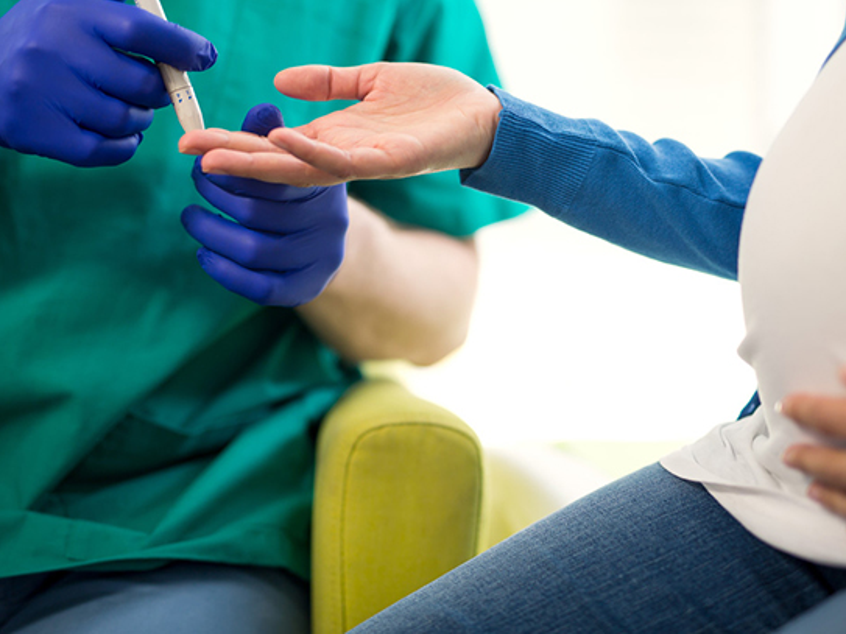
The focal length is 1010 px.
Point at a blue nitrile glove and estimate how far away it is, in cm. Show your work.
Location: (268, 231)
Endpoints: (200, 158), (321, 292)
Apparent size = sqrt((321 - 200)^2 + (292 - 158)^2) = 181 px
Real size ≈ 10.9 cm
Depth = focal length * real size / apparent size = 1010 * 10.9 / 181 = 60.8 cm
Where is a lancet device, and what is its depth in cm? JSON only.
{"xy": [169, 73], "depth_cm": 57.2}
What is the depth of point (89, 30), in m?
0.552
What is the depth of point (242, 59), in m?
0.701
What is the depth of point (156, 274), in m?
0.683
